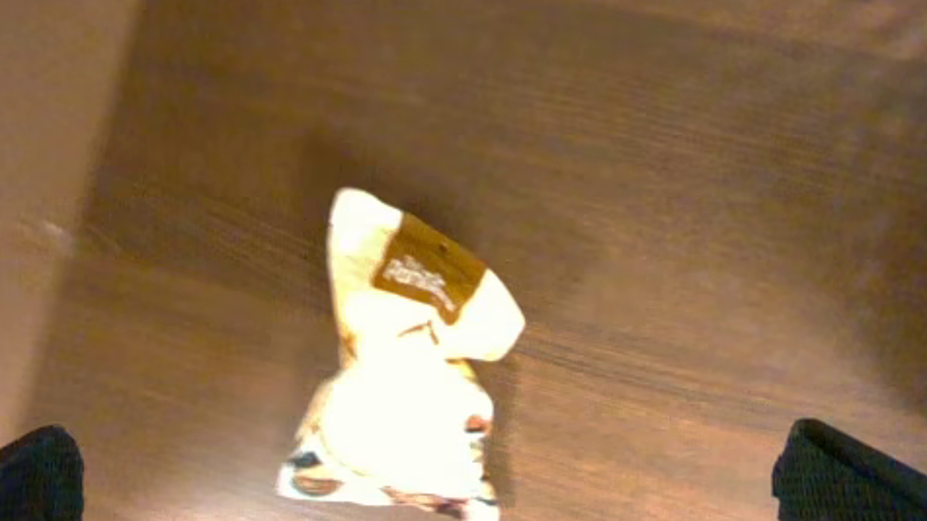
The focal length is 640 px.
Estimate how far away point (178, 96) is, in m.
0.52
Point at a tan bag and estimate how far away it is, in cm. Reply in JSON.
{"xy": [406, 371], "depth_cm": 41.7}
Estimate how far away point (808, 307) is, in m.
0.43
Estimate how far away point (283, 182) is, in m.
0.50
